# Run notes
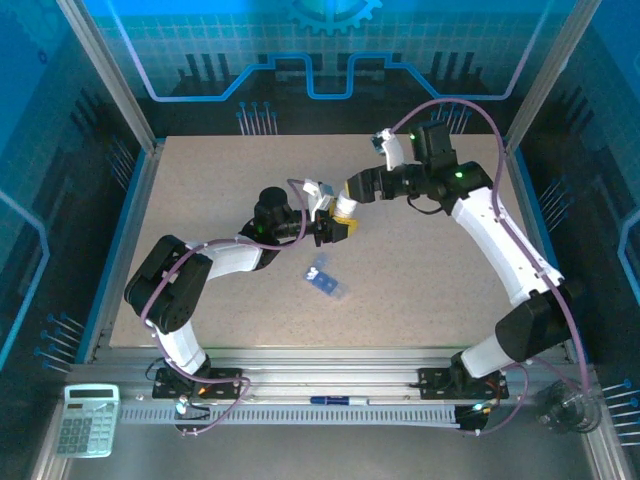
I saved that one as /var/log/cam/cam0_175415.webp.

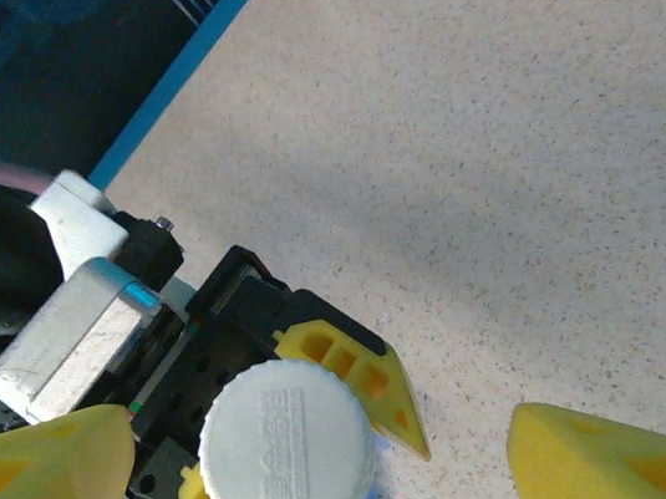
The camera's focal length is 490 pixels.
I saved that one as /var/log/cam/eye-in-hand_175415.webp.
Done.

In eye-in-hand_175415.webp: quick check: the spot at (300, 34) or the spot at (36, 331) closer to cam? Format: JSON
{"estimate": "spot at (36, 331)"}

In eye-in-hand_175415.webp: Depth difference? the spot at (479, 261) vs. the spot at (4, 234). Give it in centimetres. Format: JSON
{"estimate_cm": 21.2}

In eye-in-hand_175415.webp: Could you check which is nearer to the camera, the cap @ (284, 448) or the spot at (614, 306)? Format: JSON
{"estimate": "cap @ (284, 448)"}

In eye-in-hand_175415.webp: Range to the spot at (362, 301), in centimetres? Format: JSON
{"estimate_cm": 42.7}

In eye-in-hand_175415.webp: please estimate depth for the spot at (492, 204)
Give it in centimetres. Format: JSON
{"estimate_cm": 40.7}

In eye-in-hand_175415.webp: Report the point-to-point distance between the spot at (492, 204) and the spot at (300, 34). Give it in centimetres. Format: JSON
{"estimate_cm": 34.8}

